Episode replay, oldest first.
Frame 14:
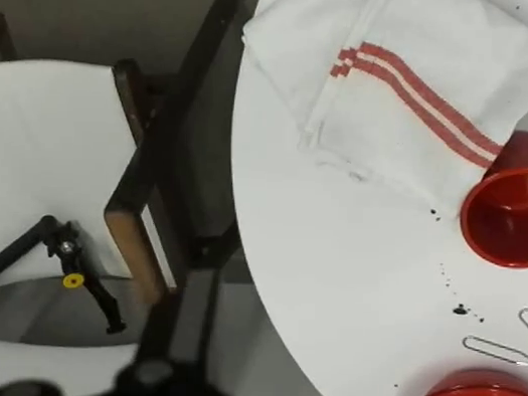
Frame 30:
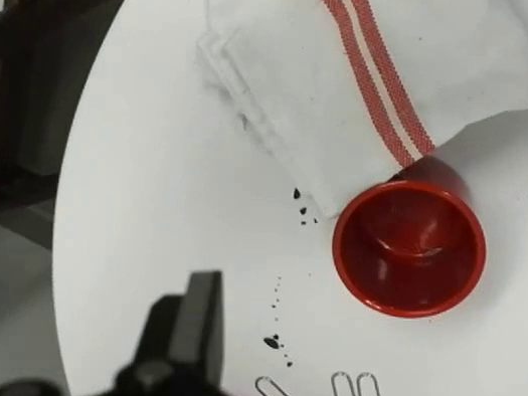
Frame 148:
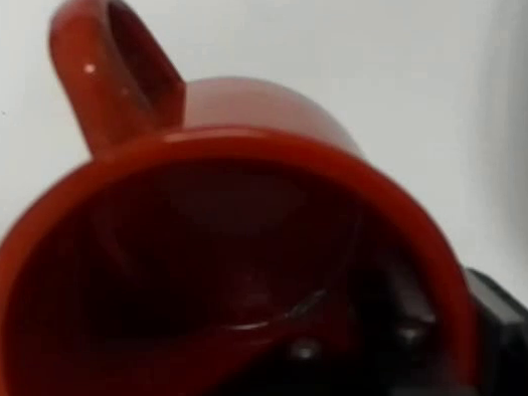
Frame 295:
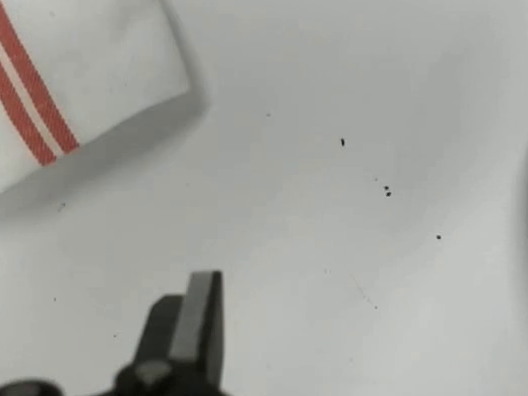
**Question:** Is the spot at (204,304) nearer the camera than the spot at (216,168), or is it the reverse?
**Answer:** The spot at (204,304) is closer to the camera.

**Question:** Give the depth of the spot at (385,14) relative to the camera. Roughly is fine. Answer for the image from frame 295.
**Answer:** The depth is 42 cm.

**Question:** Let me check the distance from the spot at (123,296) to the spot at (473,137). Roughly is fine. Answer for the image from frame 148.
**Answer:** roughly 20 cm

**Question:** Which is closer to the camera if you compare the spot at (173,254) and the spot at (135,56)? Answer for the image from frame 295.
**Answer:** The spot at (135,56) sits closer.

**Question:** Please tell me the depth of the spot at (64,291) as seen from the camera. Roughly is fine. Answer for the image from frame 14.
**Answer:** The camera is 171 cm from the spot at (64,291).

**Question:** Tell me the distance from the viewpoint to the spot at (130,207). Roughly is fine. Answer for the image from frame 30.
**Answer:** Around 59 cm.

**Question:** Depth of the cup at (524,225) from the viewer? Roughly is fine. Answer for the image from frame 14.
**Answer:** 63 cm.

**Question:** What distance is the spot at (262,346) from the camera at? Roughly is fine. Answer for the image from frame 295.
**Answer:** The camera is 48 cm from the spot at (262,346).

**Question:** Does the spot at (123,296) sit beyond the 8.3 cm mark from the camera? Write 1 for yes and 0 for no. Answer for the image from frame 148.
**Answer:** 1

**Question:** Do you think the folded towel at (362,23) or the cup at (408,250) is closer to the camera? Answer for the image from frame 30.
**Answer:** That's the folded towel.

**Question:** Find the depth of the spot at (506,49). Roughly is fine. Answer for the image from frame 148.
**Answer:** 32 cm.

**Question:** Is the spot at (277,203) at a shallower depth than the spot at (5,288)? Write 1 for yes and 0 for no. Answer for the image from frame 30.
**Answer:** 1

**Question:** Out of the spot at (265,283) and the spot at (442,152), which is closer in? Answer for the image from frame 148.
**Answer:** The spot at (265,283), I think.

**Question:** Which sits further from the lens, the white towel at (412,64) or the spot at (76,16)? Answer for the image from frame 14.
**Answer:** The spot at (76,16) is the farther one.

